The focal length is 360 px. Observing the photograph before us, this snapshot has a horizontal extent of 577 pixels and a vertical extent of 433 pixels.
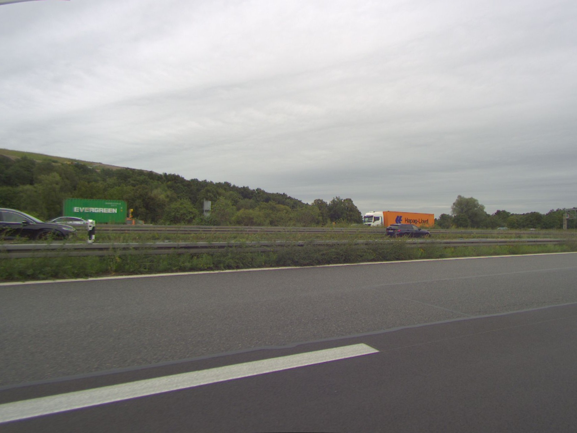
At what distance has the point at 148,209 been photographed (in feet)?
246

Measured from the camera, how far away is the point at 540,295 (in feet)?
24.2

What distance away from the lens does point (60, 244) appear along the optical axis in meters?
8.69

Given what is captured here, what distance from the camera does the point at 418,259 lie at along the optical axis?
1332cm

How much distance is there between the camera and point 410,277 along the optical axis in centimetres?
915

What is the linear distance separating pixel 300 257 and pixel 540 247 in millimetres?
16592

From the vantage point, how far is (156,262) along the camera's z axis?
957cm

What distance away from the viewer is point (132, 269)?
29.8 feet

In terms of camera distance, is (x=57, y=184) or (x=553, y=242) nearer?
(x=553, y=242)

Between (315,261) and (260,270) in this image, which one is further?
(315,261)

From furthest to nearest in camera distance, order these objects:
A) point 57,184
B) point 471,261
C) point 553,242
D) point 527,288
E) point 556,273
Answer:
point 57,184 → point 553,242 → point 471,261 → point 556,273 → point 527,288

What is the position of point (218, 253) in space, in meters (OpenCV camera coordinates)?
(-2.06, 1.05, 10.57)

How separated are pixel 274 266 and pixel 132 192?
244 feet

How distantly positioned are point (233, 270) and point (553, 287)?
8055 millimetres

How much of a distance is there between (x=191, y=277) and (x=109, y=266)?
2.36 meters

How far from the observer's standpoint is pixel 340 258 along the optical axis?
12409mm

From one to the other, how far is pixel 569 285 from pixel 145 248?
10.8 metres

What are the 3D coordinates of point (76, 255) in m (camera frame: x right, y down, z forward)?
(-5.22, 0.93, 8.94)

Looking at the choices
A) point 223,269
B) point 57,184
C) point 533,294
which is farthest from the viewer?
point 57,184

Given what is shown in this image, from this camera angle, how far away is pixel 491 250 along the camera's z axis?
17.6 metres

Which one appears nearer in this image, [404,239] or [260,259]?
[260,259]

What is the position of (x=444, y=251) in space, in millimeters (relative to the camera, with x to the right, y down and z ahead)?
(6851, 1477, 15365)

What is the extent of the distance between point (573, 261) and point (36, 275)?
721 inches
